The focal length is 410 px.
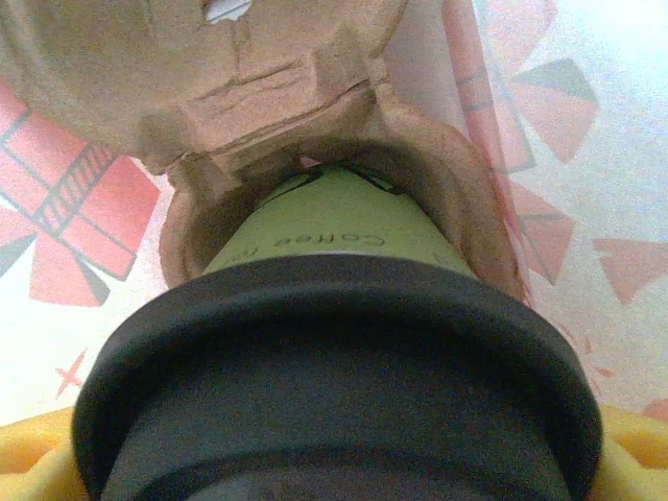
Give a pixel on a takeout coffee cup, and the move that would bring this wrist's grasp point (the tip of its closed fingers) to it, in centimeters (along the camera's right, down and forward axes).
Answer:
(313, 235), offset (-0.4, -3.9, -2.2)

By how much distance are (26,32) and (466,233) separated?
0.132 metres

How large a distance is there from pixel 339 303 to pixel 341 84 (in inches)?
2.77

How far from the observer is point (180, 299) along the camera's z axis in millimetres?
58

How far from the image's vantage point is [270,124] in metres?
0.106

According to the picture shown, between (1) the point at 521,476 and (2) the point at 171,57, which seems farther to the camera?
(2) the point at 171,57

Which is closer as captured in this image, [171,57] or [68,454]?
[68,454]

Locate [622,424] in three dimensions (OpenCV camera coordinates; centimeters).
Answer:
(5.1, 3.0, 7.2)

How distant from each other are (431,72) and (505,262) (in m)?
0.067

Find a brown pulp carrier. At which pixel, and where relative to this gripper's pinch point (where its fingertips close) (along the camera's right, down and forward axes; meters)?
[261, 94], offset (-0.020, -0.077, 0.014)

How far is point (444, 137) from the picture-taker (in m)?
0.109

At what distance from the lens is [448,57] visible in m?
0.132

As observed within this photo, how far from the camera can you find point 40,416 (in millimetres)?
76

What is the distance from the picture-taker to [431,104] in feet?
0.456

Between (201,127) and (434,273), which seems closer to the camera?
(434,273)

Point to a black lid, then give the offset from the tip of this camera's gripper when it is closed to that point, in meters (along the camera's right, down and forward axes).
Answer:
(334,386), offset (-0.001, -0.019, -0.044)

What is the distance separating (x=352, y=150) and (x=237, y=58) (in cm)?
4.0

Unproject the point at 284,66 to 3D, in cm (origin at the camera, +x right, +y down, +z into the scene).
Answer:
(-1.3, -4.8, 10.5)

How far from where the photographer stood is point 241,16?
118 millimetres

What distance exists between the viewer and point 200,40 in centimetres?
12.0
